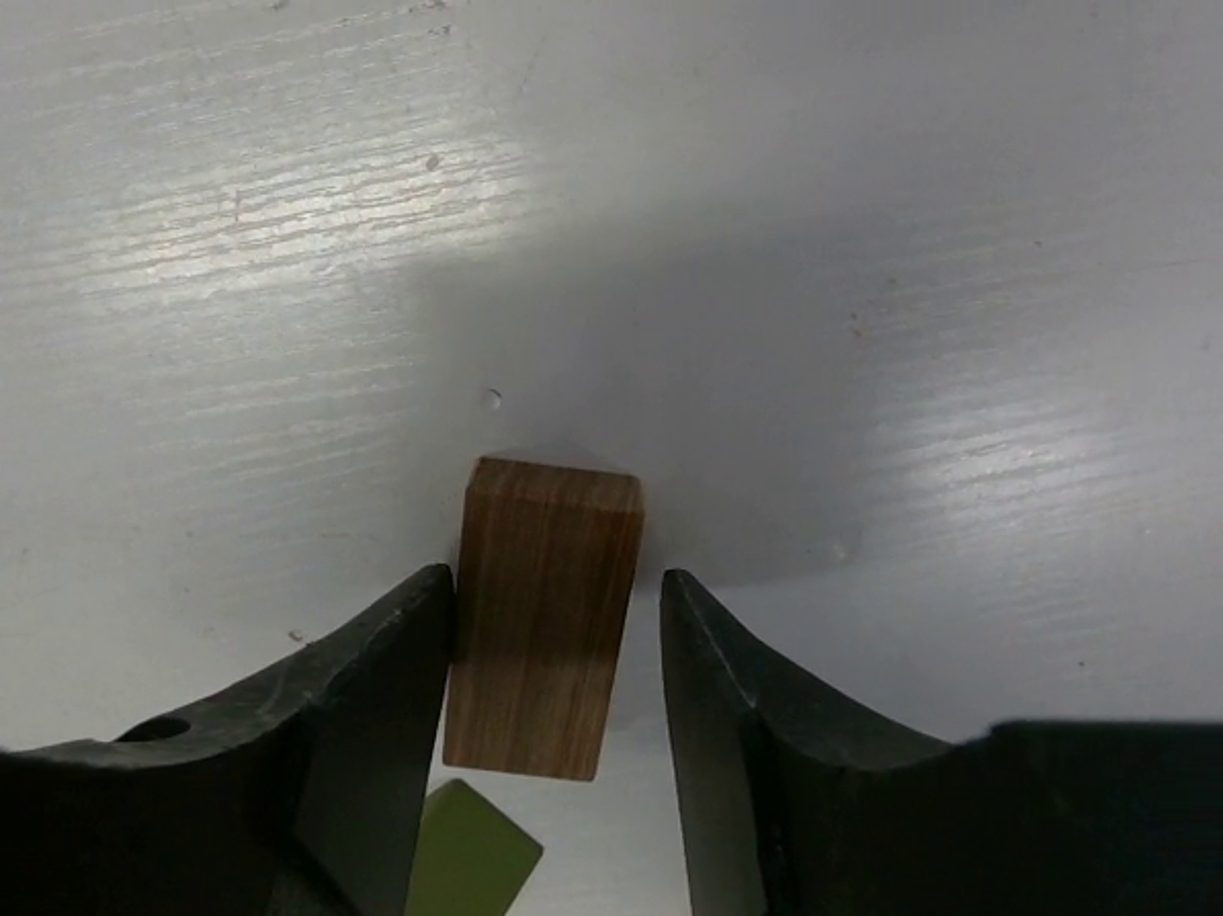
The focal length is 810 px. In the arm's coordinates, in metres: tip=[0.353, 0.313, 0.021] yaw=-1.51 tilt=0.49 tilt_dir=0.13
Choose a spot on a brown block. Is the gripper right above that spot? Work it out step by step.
Brown block: at (552, 533)
Spot straight below the gripper: (554, 589)
Gap right in the picture: about 0.001 m
Gap up in the picture: about 0.016 m
Picture right, in the arm's axes = (cos(yaw), sin(yaw)) = (cos(-1.51), sin(-1.51)) = (0.061, -0.998)
Picture up, in the arm's axes = (-sin(yaw), cos(yaw)) = (0.998, 0.061)
Move = gap right * picture right + gap up * picture up = 0.001 * (0.061, -0.998) + 0.016 * (0.998, 0.061) = (0.016, 0.000) m
Target = tip + move = (0.353, 0.313) + (0.016, 0.000) = (0.369, 0.313) m
Distance to move = sqrt(0.016^2 + 0.000^2) = 0.016 m
Lined up (within 0.02 m)? 0.016 < 0.02, so yes
